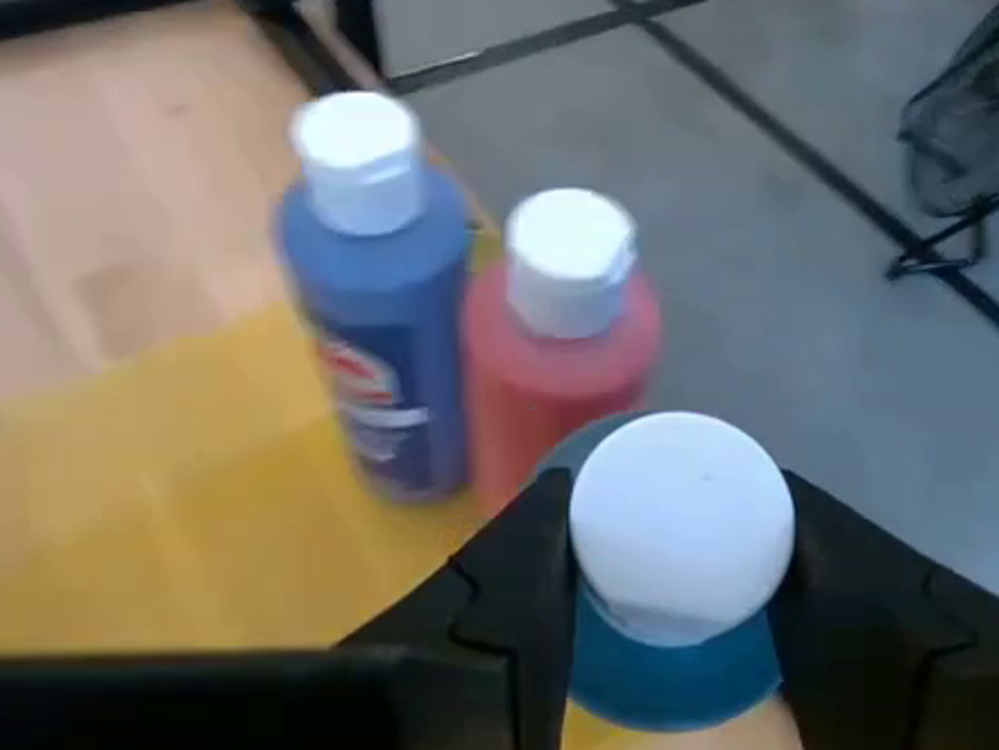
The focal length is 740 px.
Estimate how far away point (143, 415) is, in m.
0.298
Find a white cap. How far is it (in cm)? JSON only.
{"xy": [682, 510], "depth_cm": 8.8}
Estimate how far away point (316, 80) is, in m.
0.411
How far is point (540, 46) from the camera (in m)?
1.879
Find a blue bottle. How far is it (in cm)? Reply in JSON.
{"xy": [374, 236], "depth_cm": 18.0}
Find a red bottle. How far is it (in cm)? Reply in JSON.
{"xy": [560, 311], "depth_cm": 16.2}
